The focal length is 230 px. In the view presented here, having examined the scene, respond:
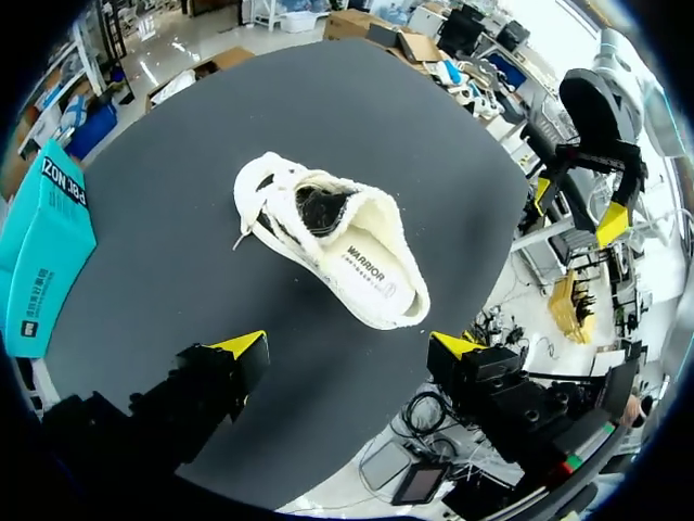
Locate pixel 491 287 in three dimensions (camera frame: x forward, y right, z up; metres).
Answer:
(0.323, 0.235, -0.054)

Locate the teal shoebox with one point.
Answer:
(43, 250)

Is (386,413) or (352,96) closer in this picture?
(386,413)

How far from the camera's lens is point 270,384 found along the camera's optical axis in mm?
215

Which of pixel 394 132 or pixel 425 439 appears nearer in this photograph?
pixel 394 132

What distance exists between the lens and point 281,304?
0.797ft

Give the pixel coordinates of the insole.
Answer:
[370, 272]

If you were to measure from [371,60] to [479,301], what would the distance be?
61.2 cm

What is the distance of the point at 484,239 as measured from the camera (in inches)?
13.52

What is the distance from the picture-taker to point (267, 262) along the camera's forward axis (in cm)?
25.1

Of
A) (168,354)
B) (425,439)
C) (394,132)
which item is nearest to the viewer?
(168,354)

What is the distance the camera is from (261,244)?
0.254 meters

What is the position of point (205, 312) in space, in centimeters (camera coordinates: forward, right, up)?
(21.8, -16.3, -6.5)

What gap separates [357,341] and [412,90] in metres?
0.536

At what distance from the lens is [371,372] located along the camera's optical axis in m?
0.246

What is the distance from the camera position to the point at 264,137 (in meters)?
0.293

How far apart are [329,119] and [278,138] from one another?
9.3 cm

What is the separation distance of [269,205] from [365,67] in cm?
47.1

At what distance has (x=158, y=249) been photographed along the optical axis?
217 millimetres

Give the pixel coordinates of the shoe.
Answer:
(330, 243)
